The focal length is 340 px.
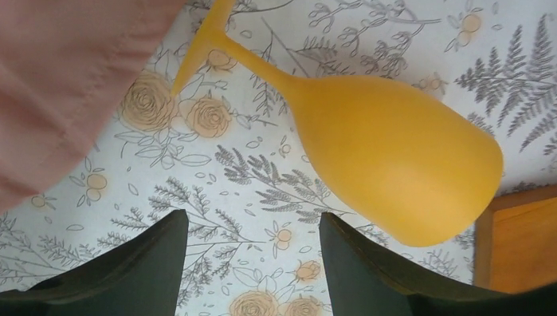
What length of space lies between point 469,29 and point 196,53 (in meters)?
0.182

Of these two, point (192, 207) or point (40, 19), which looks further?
point (192, 207)

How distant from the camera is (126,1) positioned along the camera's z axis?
0.634 feet

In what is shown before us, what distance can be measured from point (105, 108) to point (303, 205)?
5.90 inches

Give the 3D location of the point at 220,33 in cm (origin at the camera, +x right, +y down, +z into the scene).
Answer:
(-3.5, -7.5, 20.7)

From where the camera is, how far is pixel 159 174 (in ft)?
0.755

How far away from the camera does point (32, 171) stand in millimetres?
208

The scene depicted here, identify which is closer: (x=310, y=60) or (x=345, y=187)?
(x=345, y=187)

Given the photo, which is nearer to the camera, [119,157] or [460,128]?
[460,128]

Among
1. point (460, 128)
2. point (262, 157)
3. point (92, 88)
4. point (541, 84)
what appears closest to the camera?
point (460, 128)

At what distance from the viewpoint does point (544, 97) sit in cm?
26.3

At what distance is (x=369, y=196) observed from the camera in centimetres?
17.9

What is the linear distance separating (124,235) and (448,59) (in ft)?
0.845

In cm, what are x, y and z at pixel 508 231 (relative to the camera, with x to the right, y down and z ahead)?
(17.5, 5.6, 26.6)

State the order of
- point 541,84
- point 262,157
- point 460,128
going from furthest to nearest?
point 541,84 → point 262,157 → point 460,128

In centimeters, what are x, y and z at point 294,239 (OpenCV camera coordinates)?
(1.2, 6.3, 26.1)

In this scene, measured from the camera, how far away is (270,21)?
0.709 feet

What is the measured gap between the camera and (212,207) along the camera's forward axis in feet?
0.797

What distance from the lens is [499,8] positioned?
9.41 inches

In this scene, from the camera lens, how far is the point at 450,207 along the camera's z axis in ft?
0.566

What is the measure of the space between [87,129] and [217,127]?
8.2 centimetres

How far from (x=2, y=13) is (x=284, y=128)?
0.575 feet

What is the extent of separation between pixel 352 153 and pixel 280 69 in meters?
0.083
